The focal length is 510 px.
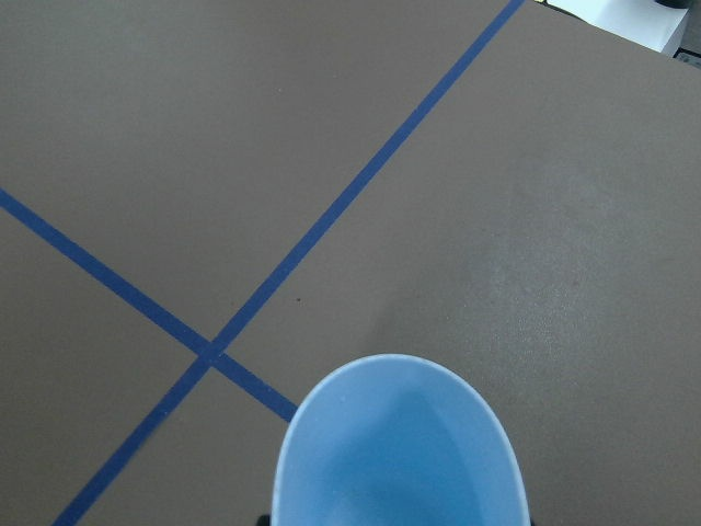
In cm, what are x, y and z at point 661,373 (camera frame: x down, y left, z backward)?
(6.4, -17.8, -28.9)

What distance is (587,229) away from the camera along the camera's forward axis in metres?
0.334

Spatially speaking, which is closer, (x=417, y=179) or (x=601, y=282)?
(x=601, y=282)

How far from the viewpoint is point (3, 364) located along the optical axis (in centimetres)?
29.2

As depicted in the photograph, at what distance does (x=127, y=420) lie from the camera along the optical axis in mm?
278

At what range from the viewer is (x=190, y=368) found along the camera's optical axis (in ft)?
0.955

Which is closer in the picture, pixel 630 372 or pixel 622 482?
pixel 622 482

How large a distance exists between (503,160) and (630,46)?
0.169 m

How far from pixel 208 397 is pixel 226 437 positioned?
2.5 cm

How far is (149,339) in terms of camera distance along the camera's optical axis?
29.9cm

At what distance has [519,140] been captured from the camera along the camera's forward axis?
1.208 feet

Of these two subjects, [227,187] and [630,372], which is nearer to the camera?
[630,372]

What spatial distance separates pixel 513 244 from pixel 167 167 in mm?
244

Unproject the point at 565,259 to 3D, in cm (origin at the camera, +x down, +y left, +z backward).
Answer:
(-0.1, -13.8, -32.3)

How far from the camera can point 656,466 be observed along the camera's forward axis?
10.48 inches

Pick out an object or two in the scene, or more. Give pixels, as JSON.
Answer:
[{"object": "cup", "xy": [400, 449]}]

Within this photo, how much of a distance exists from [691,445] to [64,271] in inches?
14.98

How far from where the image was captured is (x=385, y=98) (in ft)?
1.272
